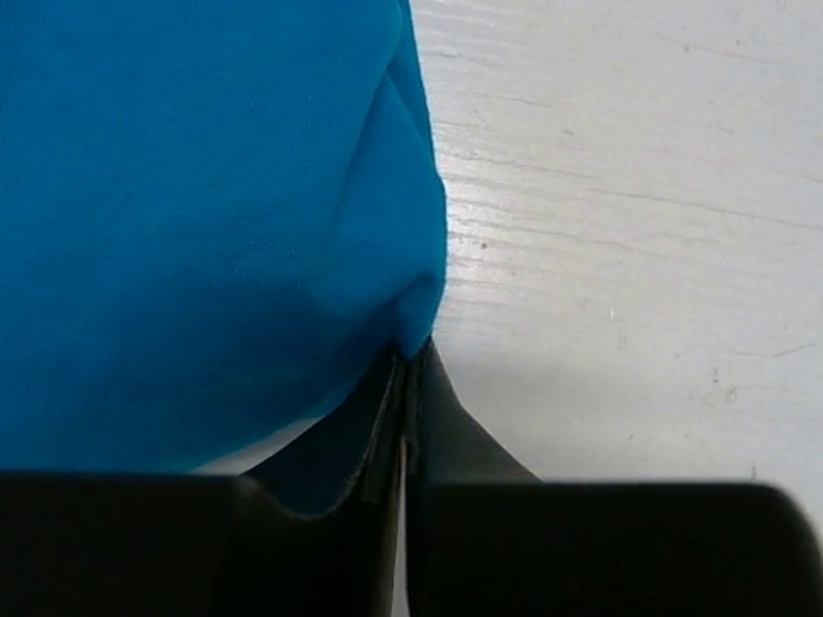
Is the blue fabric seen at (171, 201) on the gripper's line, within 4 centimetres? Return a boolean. False
